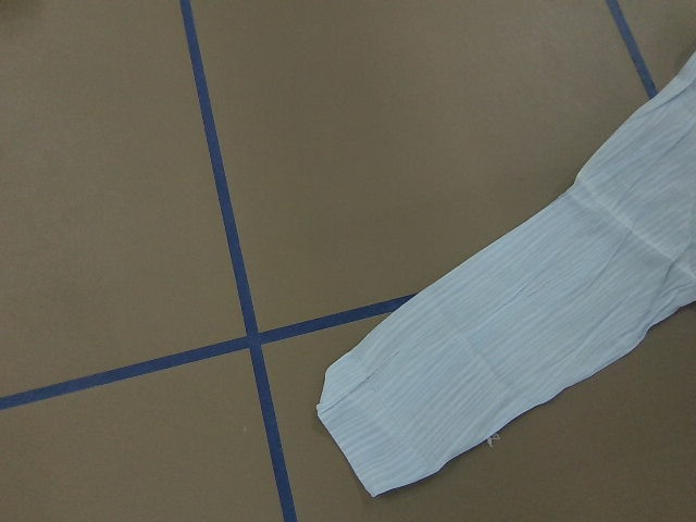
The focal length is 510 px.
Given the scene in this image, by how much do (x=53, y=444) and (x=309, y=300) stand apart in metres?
0.232

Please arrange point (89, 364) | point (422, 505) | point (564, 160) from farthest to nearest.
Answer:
point (564, 160)
point (89, 364)
point (422, 505)

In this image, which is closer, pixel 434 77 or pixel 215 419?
pixel 215 419

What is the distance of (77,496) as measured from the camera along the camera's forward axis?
39.2 cm

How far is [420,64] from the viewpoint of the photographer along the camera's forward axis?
47.2 centimetres

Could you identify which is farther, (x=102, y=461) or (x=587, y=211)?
(x=587, y=211)

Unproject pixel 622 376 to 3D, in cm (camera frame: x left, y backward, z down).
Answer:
(-22.0, -40.5, 9.1)

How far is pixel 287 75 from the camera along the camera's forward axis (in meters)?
0.472

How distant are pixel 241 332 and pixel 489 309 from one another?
205 millimetres

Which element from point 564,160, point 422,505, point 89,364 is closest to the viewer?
point 422,505

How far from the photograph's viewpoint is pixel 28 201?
0.448 metres

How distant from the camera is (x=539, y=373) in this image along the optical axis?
404mm

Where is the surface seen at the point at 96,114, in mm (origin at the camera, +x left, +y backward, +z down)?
(233, -467, -138)

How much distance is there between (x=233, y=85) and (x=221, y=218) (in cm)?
13.0

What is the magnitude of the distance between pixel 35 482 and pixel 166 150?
0.293 m

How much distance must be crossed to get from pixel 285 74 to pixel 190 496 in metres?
0.371

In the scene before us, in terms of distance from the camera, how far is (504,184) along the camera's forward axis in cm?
44.4

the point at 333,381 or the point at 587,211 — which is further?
the point at 587,211

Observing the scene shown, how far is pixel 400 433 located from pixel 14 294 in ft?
1.127

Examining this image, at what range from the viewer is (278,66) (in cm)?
47.5

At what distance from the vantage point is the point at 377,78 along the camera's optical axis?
0.470 metres

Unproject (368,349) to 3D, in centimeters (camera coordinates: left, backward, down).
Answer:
(-1.6, -41.1, 7.0)

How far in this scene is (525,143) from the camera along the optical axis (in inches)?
17.84
